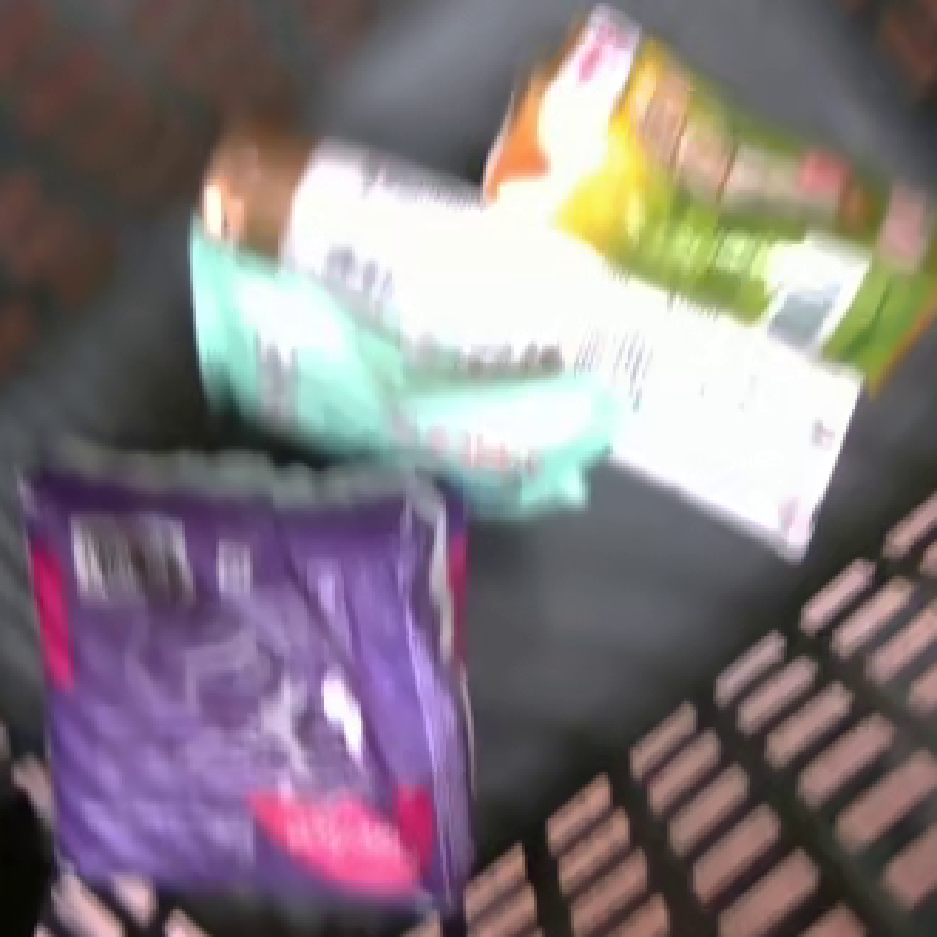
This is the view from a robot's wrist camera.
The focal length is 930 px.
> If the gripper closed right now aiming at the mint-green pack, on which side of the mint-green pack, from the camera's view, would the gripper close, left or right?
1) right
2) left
1)
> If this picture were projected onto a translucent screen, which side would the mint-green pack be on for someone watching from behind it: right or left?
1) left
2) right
2)
